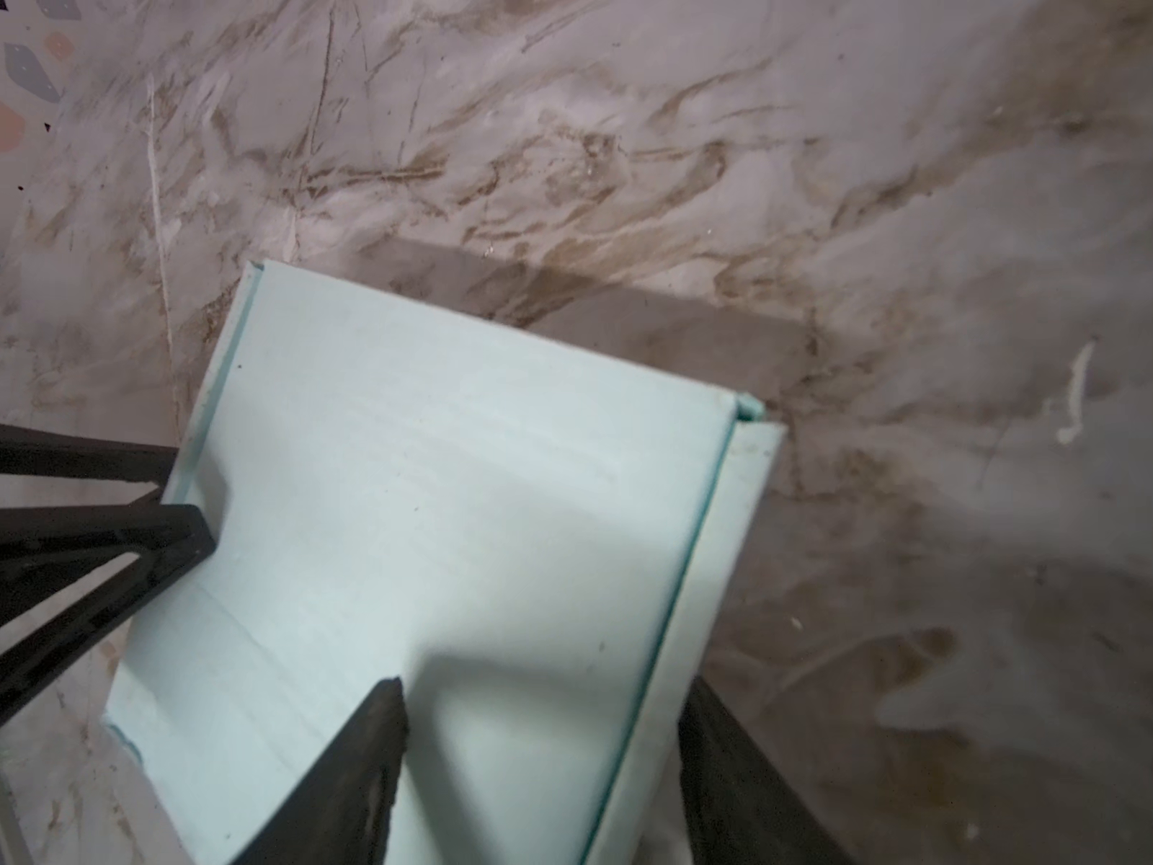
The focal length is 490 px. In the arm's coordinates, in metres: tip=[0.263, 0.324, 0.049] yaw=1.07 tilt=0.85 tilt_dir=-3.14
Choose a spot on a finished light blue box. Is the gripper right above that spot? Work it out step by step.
Finished light blue box: pixel (477, 499)
Going straight down, the gripper lands at: (535, 704)
Offset right in the image ≈ -0.007 m
Offset up in the image ≈ 0.036 m
Image right, in the arm's axes = (cos(yaw), sin(yaw)) = (cos(1.07), sin(1.07)) = (0.480, 0.877)
Image up, in the arm's axes = (-sin(yaw), cos(yaw)) = (-0.877, 0.480)
Move = offset right * image right + offset up * image up = -0.007 * (0.480, 0.877) + 0.036 * (-0.877, 0.480) = (-0.035, 0.011) m
New position = tip + move = (0.263, 0.324) + (-0.035, 0.011) = (0.228, 0.335) m
Length of the move = sqrt((-0.035)^2 + 0.011^2) = 0.037 m
Lined up (within 0.02 m)? 0.037 >= 0.02, so no
